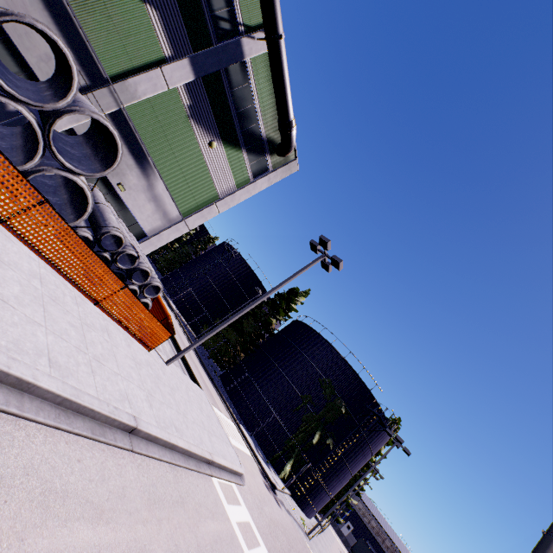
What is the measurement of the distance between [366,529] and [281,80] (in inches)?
3373

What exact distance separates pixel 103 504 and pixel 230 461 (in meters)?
9.26

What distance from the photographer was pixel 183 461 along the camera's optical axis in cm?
821

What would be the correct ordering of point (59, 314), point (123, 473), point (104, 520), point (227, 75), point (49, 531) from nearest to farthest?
point (49, 531) < point (104, 520) < point (123, 473) < point (59, 314) < point (227, 75)

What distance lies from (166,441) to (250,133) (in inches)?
710

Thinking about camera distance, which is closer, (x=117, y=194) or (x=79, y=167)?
(x=79, y=167)

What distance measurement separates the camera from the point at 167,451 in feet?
25.0

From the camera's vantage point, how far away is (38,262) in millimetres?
7039

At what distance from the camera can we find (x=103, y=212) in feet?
39.7

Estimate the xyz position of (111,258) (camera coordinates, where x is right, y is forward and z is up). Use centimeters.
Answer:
(-702, 1173, 75)

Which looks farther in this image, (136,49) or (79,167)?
(136,49)

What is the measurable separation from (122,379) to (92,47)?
14.0 metres

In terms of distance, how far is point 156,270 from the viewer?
157 feet

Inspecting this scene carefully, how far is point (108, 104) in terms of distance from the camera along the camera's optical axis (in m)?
13.3

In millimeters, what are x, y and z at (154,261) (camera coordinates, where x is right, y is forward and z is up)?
(-23408, 52938, 2895)

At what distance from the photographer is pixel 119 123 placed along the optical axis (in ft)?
46.4

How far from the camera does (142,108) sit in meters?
14.4

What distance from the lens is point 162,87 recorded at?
559 inches

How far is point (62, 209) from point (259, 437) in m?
25.1

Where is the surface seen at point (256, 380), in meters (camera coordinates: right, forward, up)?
(-2.22, 30.30, -11.41)

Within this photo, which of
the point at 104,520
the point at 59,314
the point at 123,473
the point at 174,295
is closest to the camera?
the point at 104,520

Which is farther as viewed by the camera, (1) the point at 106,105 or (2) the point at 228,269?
(2) the point at 228,269

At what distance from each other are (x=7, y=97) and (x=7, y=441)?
8.64m
